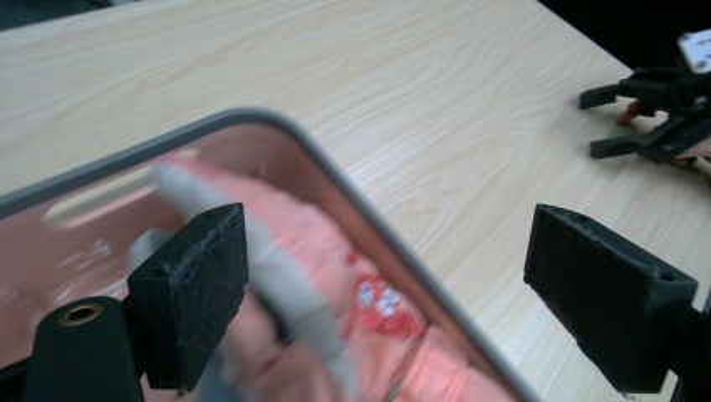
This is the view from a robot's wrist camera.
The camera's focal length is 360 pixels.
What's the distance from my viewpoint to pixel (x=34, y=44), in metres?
about 0.315 metres

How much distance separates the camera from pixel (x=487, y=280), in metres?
about 0.305 metres

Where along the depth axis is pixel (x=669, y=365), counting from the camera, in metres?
about 0.065 metres

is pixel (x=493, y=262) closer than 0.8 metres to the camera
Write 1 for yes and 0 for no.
1

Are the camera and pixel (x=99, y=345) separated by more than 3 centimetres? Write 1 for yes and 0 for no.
1

